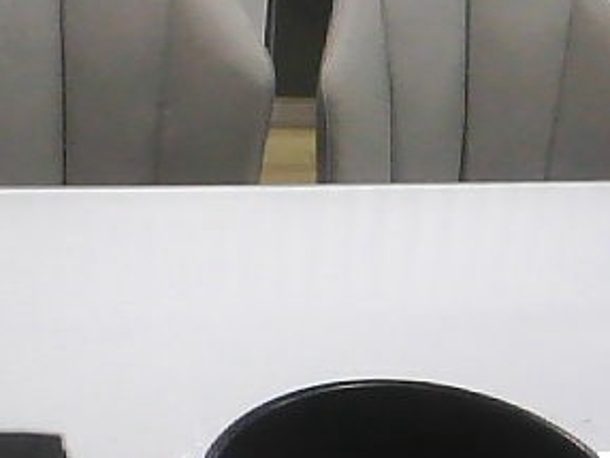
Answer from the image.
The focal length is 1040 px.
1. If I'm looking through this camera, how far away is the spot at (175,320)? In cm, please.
68.4
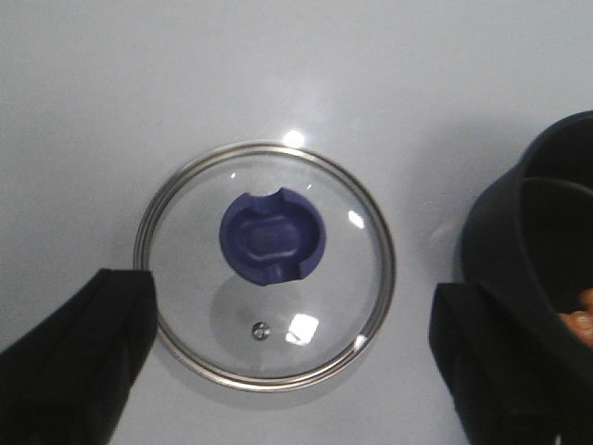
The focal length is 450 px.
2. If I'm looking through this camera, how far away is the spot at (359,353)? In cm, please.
29.4
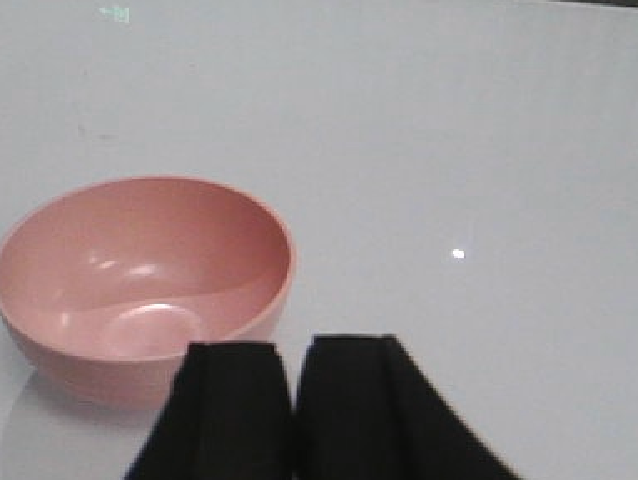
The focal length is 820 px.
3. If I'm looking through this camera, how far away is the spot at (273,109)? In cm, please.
61.6
